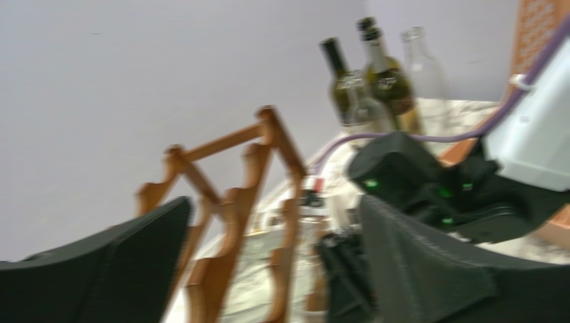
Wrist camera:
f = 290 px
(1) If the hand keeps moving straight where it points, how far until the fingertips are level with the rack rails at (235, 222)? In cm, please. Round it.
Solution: Something like 7 centimetres.
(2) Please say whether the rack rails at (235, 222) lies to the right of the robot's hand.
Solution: No.
